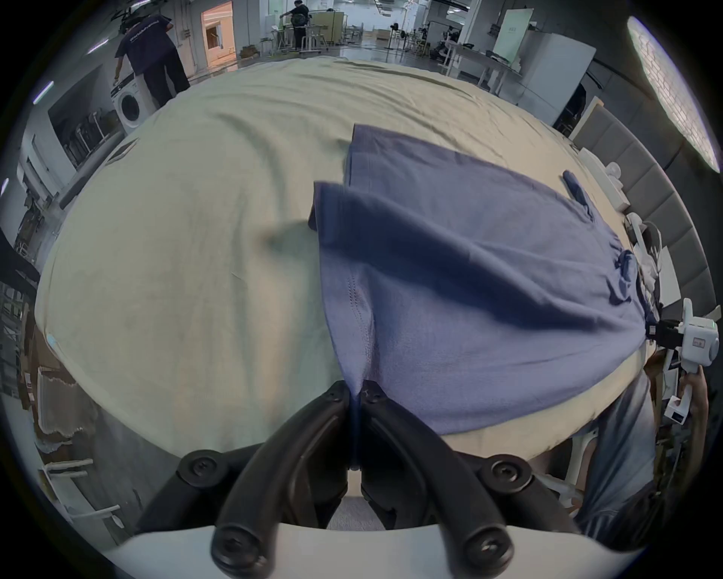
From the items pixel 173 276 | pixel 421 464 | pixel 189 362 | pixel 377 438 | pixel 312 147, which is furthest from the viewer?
pixel 312 147

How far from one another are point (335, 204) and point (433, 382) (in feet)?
0.495

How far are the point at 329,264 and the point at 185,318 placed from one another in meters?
0.120

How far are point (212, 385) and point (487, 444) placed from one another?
225 millimetres

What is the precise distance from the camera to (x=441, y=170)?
0.708 feet

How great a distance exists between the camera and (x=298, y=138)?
20.7 centimetres

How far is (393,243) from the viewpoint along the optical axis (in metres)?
0.160

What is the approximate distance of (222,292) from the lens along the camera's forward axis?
0.136 metres

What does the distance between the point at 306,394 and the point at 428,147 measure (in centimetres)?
29.3

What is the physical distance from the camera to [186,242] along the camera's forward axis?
0.147 metres

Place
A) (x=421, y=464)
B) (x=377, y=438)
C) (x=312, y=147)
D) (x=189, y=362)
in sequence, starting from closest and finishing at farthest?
(x=421, y=464), (x=377, y=438), (x=189, y=362), (x=312, y=147)

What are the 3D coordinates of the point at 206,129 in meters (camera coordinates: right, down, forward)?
(-0.253, -0.262, 0.220)

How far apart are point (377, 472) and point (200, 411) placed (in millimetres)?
123

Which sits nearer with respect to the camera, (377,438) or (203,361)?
(377,438)

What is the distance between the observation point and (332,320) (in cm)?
13.7

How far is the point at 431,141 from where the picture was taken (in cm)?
23.2

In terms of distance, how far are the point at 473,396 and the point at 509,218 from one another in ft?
0.665

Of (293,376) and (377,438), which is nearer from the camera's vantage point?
(377,438)

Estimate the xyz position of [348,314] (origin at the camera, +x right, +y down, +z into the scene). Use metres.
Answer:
(-0.008, 0.016, 0.141)

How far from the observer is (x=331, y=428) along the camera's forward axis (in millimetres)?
71

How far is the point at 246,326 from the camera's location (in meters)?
0.130

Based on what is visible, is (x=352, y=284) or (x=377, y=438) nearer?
(x=377, y=438)

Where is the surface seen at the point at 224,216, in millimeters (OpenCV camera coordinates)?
(-122, -66, 159)
